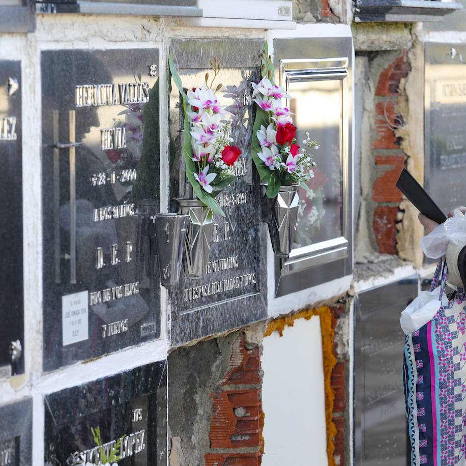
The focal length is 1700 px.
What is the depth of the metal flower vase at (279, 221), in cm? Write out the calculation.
Edge pixels: (280, 185), (279, 257)
Physical span ~ 26.2 cm
Span in pixels = sqrt((280 - 279)**2 + (257 - 185)**2) = 72 px
Distance = focal length * physical span / span in pixels = 1700 * 26.2 / 72 = 618.6 cm
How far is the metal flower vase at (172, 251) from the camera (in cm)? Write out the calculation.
Edge pixels: (173, 213), (163, 286)
Physical span ~ 22.4 cm
Span in pixels = sqrt((173 - 163)**2 + (286 - 213)**2) = 74 px
Distance = focal length * physical span / span in pixels = 1700 * 22.4 / 74 = 514.6 cm
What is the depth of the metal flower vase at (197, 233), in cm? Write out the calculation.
Edge pixels: (193, 198), (201, 276)
Physical span ~ 24.5 cm
Span in pixels = sqrt((201 - 193)**2 + (276 - 198)**2) = 78 px
Distance = focal length * physical span / span in pixels = 1700 * 24.5 / 78 = 534.0 cm
